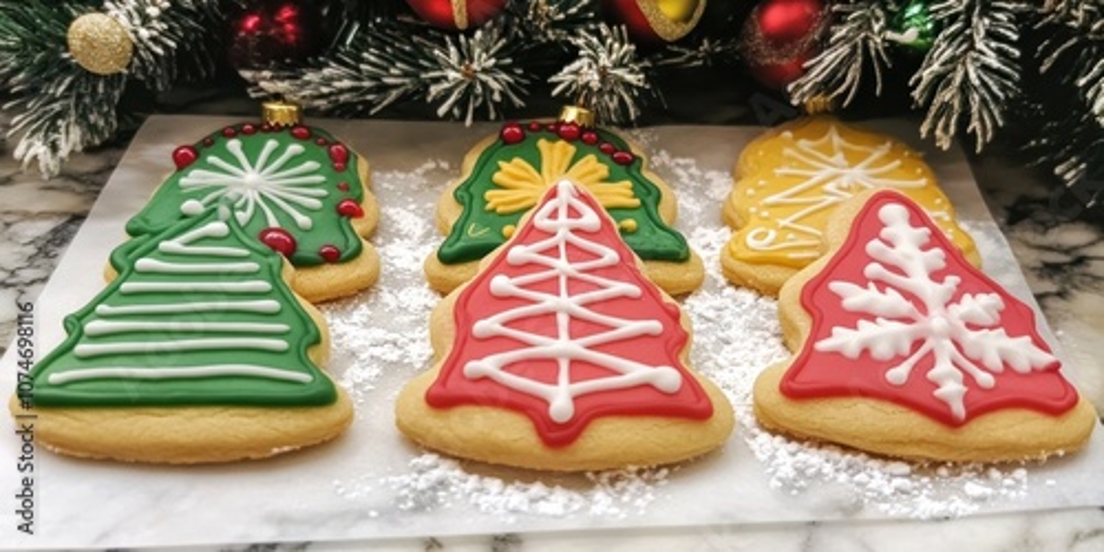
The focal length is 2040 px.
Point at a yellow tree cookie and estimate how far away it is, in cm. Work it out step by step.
Location: (811, 195)
Edges: (727, 221), (924, 162)
Span in pixels = √((924 − 727)² + (221 − 162)²) = 206 px
Real span ≈ 5.9 cm
Distance from the camera = focal length × real span / span in pixels = 2040 × 5.9 / 206 = 58.4 cm
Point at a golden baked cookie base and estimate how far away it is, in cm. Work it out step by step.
Location: (186, 431)
Edges: (14, 414), (349, 422)
Span in pixels = √((349 − 14)² + (422 − 414)²) = 335 px
Real span ≈ 7.8 cm
Distance from the camera = focal length × real span / span in pixels = 2040 × 7.8 / 335 = 47.5 cm
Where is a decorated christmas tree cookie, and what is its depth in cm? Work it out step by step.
Location: (917, 349)
Edges: (789, 283), (1085, 442)
Span in pixels = √((1085 − 789)² + (442 − 283)²) = 336 px
Real span ≈ 8.3 cm
Distance from the camera = focal length × real span / span in pixels = 2040 × 8.3 / 336 = 50.4 cm
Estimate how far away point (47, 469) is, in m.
0.48
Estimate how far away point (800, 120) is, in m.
0.61
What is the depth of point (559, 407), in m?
0.48
